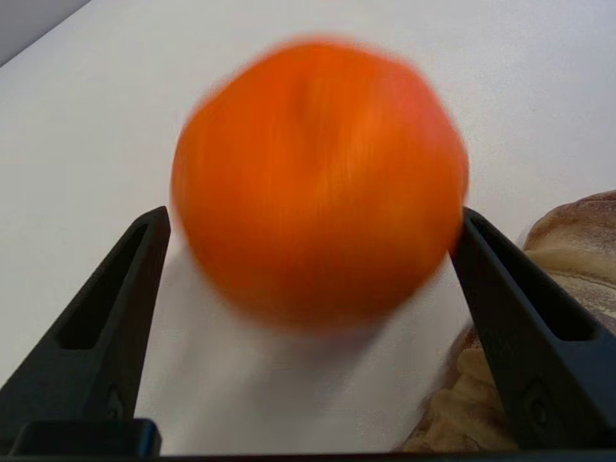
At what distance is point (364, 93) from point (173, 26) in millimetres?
143

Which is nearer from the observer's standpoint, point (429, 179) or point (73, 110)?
point (429, 179)

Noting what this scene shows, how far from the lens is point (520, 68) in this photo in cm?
18.4

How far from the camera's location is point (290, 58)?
0.088 metres

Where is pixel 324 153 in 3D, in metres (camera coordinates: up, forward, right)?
(0.015, 0.078, 0.003)

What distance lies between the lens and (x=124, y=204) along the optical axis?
153 mm

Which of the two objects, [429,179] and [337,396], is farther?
[337,396]

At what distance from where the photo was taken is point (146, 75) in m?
0.175

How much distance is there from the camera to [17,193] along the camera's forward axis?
15.3cm

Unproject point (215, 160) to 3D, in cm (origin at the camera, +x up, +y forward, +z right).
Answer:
(1.4, 8.3, -1.9)

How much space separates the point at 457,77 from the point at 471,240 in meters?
0.105

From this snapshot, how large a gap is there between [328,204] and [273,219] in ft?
0.035

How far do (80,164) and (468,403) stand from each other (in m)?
0.158

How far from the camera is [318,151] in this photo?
0.257 feet

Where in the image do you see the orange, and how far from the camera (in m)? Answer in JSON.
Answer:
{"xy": [317, 187], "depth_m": 0.078}

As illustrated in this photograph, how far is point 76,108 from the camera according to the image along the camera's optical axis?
167mm

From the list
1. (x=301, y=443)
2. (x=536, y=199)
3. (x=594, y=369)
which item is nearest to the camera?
(x=594, y=369)

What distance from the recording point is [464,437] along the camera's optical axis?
103 millimetres
